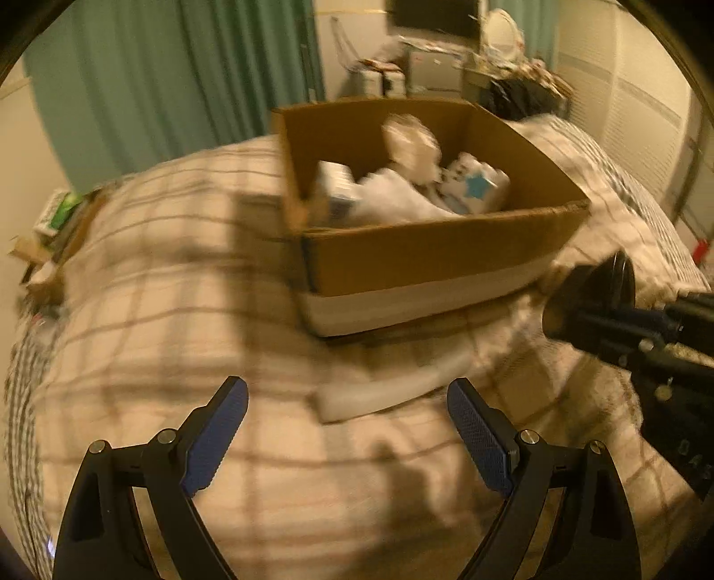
Please tell me the depth of the cardboard box located at (437,254) as seen from the camera. 12.9 centimeters
Compute the norm of the vector from the white tube located at (393,388) to the cardboard box located at (437,254). 8.7 centimeters
Is the spot at pixel (157,110) more than 200 centimeters from where the picture was taken? no
How much extra depth does the white tube located at (393,388) have over the spot at pixel (382,510)? 6.9 centimeters
Which has the lower depth value, the spot at pixel (356,500) or the spot at pixel (153,362)? the spot at pixel (356,500)
Kindly provide the distance between the spot at pixel (373,69) and the spot at pixel (157,110). 133.0 centimeters
Would you say the spot at pixel (269,251) is behind the spot at pixel (373,69), depth-wise, from the camera's view? no
